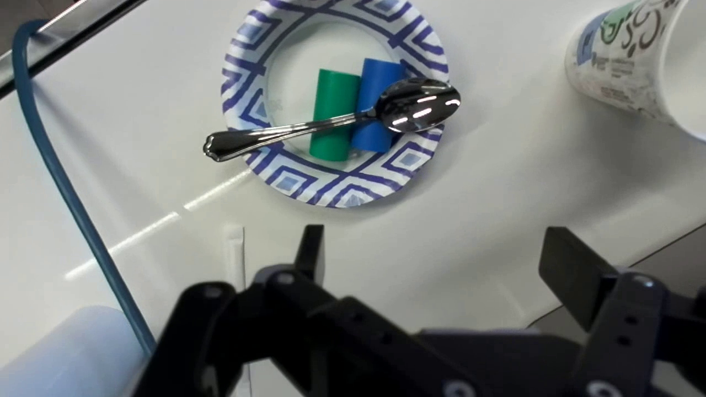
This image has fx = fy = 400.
Q: Quick one: how much further out is the patterned paper bowl at column 342, row 189 than pixel column 601, row 345, in inches?
A: 8.2
Q: In this picture, how far from the camera is the green cylinder at column 333, row 102, in inches?
A: 10.8
Q: Quick one: pixel column 522, row 218 or the blue cylinder at column 380, row 80, which is farther out from the camera?
A: pixel column 522, row 218
Q: Verify: pixel column 106, row 38 has smaller depth from the camera than pixel column 480, row 275.
A: Yes
Q: What distance separates pixel column 598, row 106 from the camera, in inches?
A: 12.0
Q: Depth of pixel column 530, row 87 from the viewer, in inches?
A: 11.8
Q: So how far away from us is pixel column 30, row 191 in this picture, in inches?
A: 12.5
Q: Could you work out the distance between the patterned paper bowl at column 342, row 189 and the blue cylinder at column 380, row 80, in inches?
A: 3.2
